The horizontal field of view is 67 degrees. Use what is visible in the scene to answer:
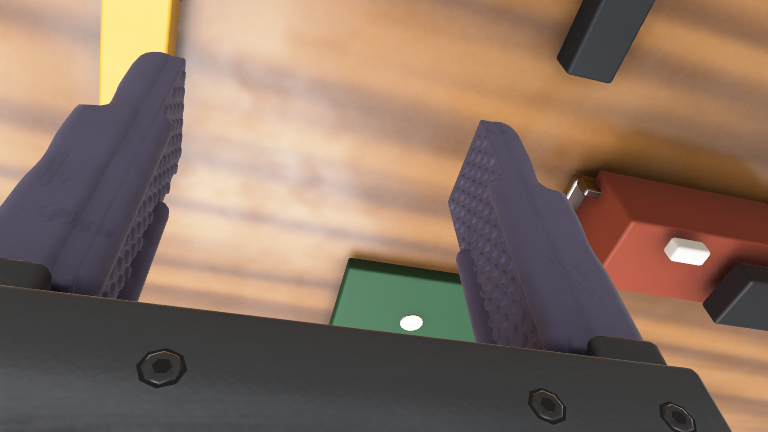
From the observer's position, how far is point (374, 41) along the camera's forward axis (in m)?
0.296

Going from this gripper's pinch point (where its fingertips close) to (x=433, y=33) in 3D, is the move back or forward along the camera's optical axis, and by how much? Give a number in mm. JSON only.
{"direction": "forward", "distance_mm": 144}

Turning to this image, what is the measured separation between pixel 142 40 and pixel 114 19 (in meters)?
0.014

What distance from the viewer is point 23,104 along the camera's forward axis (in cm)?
30.5

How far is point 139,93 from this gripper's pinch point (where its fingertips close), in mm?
50

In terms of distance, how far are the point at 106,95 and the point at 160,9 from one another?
0.178 ft

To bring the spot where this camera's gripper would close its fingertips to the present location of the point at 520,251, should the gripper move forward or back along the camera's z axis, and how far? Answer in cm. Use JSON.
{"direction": "back", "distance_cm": 4.1}

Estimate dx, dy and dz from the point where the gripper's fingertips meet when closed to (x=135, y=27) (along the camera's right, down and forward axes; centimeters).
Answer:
(-9.9, -6.5, 11.1)

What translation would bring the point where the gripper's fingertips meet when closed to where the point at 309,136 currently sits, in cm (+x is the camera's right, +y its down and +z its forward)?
(-2.8, -2.4, 17.6)

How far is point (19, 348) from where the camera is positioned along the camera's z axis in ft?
0.185

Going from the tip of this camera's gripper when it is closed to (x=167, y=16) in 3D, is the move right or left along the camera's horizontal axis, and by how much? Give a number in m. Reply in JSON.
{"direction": "left", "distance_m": 0.084}

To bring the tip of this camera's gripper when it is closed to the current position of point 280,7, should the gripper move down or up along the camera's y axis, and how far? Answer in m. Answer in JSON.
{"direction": "up", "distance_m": 0.081}

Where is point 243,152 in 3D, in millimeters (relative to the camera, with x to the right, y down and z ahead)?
(-81, -36, 332)

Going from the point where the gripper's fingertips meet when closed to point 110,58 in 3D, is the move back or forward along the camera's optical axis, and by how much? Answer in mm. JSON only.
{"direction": "forward", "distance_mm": 119}

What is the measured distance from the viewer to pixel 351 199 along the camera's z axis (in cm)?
35.7

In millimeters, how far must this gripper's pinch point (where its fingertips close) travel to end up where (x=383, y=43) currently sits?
161

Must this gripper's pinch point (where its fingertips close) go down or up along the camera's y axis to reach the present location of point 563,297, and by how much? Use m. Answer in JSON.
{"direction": "down", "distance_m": 0.035}

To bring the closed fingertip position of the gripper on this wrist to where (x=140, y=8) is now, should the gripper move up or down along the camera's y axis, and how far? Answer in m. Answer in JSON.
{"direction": "up", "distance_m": 0.072}

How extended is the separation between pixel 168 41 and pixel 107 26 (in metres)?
0.026

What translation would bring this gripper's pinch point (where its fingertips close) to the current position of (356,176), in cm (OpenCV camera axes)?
(-0.2, -0.3, 19.5)
